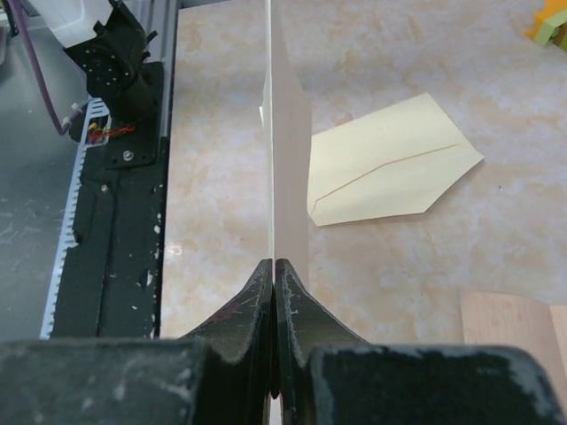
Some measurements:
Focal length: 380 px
the spot at pixel (85, 103) camera distance (millimetres): 586
the spot at pixel (550, 87) observed depth (millimetres): 499
viewer distance to the spot at pixel (83, 189) (millimetres): 501
the spot at pixel (10, 256) depth (from camera) (millimetres): 467
the spot at pixel (37, 48) depth beyond the spot at pixel (441, 179) (millimetres): 218
range to the spot at pixel (158, 156) (millimetres): 519
